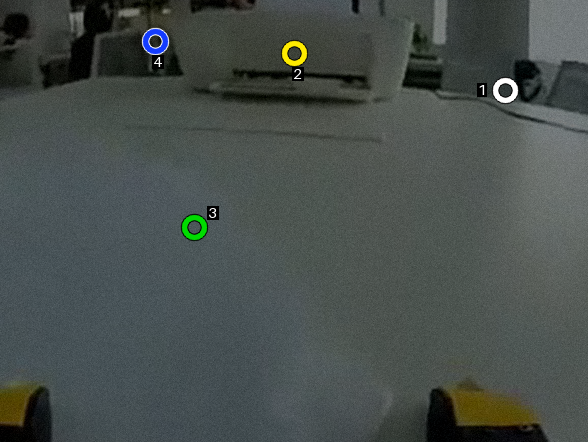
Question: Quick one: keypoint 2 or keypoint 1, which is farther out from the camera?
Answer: Keypoint 1 is further.

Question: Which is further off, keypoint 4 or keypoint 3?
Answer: Keypoint 4 is the farther one.

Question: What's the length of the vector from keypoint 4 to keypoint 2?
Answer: They're about 2182 mm apart.

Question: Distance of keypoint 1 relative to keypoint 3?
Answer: Around 3191 mm, point to point.

